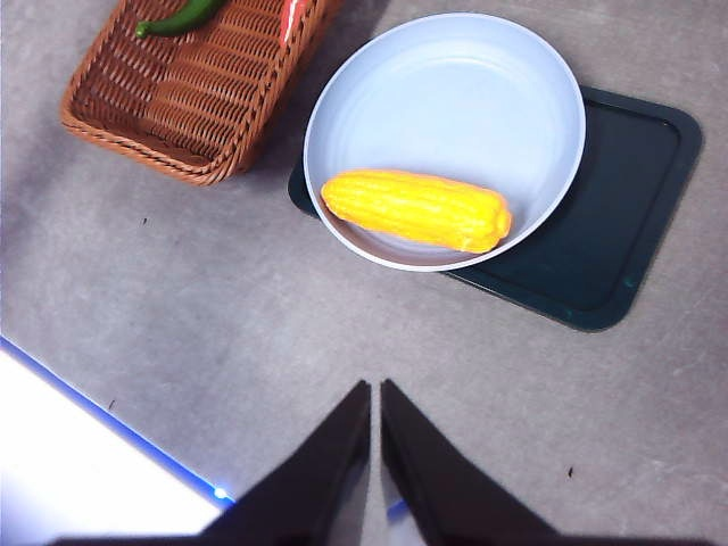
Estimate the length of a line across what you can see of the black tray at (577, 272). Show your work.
True span ≈ 16.3 cm
Opposite edges: (530, 307), (625, 97)
Span in pixels = √((625 − 530)² + (307 − 97)²) = 230 px
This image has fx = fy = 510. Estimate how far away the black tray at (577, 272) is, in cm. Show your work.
Distance from the camera = focal length × true span / span in pixels = 510 × 16.3 / 230 = 36.1 cm
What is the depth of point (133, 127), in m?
0.465
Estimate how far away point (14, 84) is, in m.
0.556
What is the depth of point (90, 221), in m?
0.474
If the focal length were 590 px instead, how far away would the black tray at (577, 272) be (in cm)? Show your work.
Distance from the camera = focal length × true span / span in pixels = 590 × 16.3 / 230 = 41.8 cm
